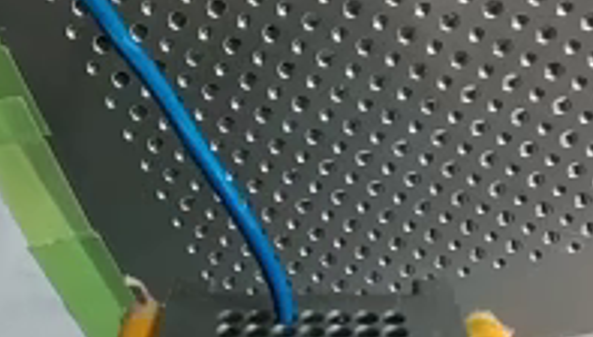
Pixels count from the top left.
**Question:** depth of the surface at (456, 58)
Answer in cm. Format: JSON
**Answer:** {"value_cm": 43.5}

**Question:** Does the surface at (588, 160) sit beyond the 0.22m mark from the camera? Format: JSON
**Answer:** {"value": true}

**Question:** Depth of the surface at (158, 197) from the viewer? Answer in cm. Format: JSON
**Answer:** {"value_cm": 49.0}

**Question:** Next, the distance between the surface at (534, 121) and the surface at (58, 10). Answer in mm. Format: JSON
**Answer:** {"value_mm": 235}

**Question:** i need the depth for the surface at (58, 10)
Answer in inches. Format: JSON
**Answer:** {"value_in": 16.9}

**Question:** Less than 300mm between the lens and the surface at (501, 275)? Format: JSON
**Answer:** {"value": false}

